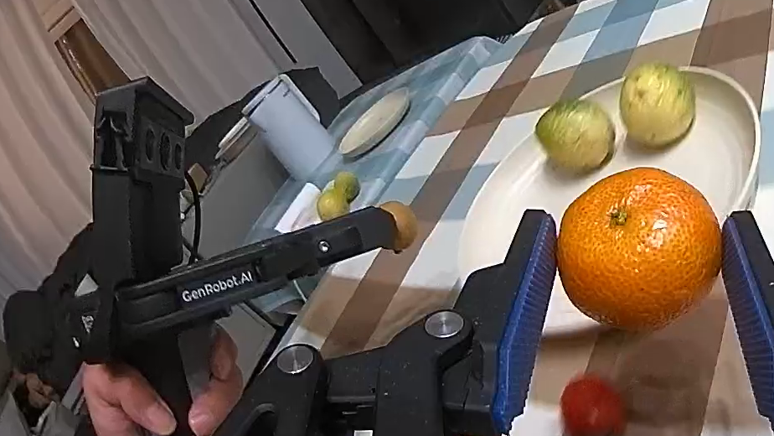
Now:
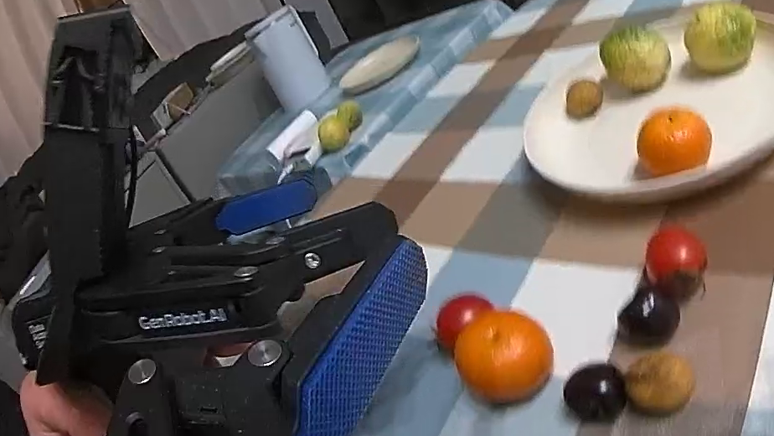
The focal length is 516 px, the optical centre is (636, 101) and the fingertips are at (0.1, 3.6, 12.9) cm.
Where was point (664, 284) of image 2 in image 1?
out of view
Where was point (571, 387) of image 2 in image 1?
out of view
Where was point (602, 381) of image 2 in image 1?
out of view
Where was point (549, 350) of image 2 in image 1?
out of view
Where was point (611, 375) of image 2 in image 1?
out of view
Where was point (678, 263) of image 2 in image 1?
[586, 428]
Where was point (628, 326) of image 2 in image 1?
out of view
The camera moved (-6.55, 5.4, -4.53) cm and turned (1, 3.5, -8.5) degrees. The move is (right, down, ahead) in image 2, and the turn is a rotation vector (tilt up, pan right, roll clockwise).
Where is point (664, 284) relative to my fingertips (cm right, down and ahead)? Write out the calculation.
In image 1: out of view, so can't triangulate
Depth by eye ≈ 21.1 cm
Right of the camera ≈ 1.2 cm
Down from the camera ≈ 7.8 cm
From the fingertips = (right, down, depth) − fingertips = (1.2, 7.8, 21.1) − (0.1, 3.6, 12.9) = (1.1, 4.2, 8.2) cm
Between the fingers? no
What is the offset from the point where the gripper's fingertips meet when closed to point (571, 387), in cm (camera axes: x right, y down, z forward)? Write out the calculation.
In image 1: out of view, so can't triangulate
Depth by eye ≈ 17.7 cm
Right of the camera ≈ -2.5 cm
Down from the camera ≈ 11.1 cm
From the fingertips = (right, down, depth) − fingertips = (-2.5, 11.1, 17.7) − (0.1, 3.6, 12.9) = (-2.6, 7.5, 4.8) cm
Between the fingers? no
